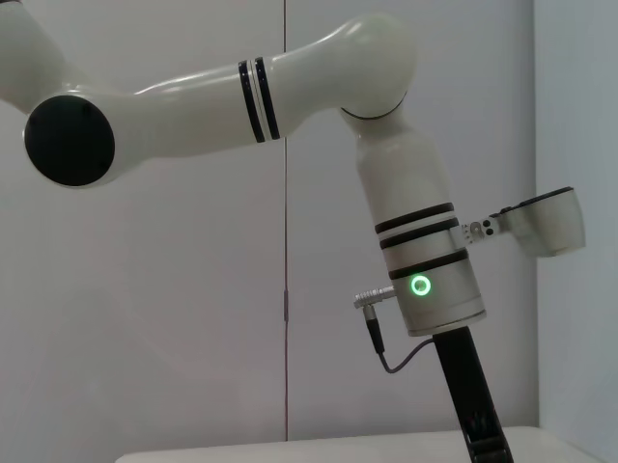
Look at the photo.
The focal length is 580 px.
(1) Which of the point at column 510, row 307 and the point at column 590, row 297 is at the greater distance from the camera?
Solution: the point at column 510, row 307
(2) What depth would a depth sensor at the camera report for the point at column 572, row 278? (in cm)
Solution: 75.5 cm
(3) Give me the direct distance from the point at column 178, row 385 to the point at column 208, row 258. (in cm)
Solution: 18.2 cm
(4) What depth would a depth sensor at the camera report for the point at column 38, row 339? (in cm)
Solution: 79.1 cm
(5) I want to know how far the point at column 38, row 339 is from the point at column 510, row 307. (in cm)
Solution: 66.3 cm
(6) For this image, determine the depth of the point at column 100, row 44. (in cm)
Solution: 78.0 cm
